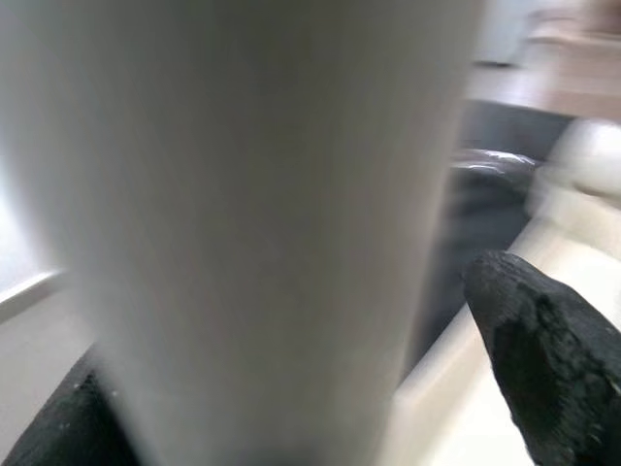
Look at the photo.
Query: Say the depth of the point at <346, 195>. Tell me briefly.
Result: Estimated at 0.066 meters.
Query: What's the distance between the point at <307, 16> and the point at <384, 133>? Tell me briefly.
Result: About 0.021 meters apart.
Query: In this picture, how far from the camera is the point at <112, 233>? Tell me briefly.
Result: I'd say 0.066 meters.
